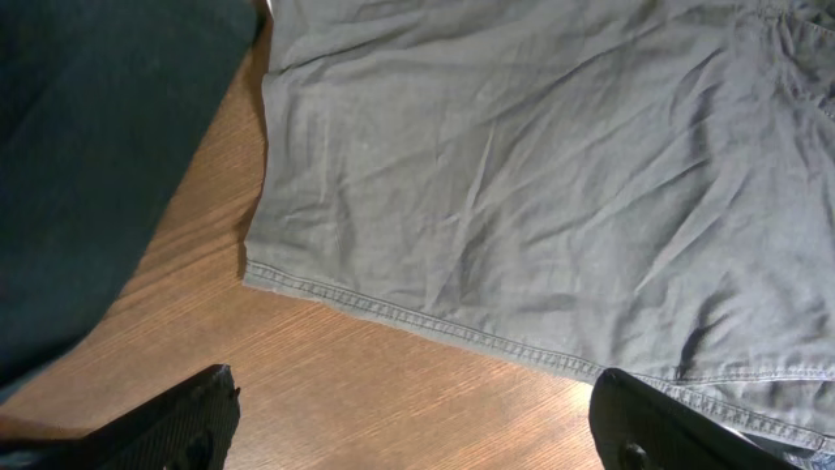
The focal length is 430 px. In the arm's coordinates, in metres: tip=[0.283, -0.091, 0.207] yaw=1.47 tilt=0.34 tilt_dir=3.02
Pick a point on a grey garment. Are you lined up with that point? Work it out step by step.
Grey garment: at (549, 197)
Spot straight below the gripper: (412, 255)
Offset right in the picture ≈ 0.096 m
Offset up in the picture ≈ 0.043 m
Picture right, in the arm's axes = (cos(yaw), sin(yaw)) = (cos(1.47), sin(1.47)) = (0.101, 0.995)
Picture up, in the arm's axes = (-sin(yaw), cos(yaw)) = (-0.995, 0.101)
Move = offset right · picture right + offset up · picture up = 0.096 · (0.101, 0.995) + 0.043 · (-0.995, 0.101) = (-0.033, 0.100) m
Goal = tip + move = (0.283, -0.091) + (-0.033, 0.100) = (0.250, 0.009) m
Distance to move = √((-0.033)² + 0.100²) = 0.105 m
Lined up (within 0.02 m)? 0.105 ≥ 0.02, so no
